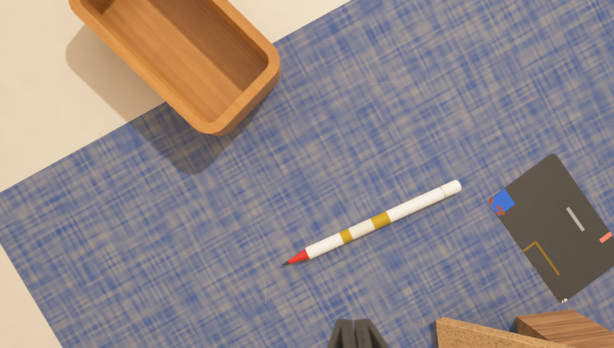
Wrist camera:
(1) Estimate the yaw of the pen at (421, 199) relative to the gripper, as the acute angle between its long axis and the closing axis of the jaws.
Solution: 23 degrees.
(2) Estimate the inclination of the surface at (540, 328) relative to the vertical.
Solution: 0 degrees.
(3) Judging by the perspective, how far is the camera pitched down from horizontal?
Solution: 87 degrees.
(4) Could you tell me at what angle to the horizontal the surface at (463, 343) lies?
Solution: 52 degrees.
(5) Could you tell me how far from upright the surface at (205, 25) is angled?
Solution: 90 degrees.
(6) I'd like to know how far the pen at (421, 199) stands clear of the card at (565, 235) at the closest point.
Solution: 2.2 cm.
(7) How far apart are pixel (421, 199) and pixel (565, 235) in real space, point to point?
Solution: 10.1 cm.
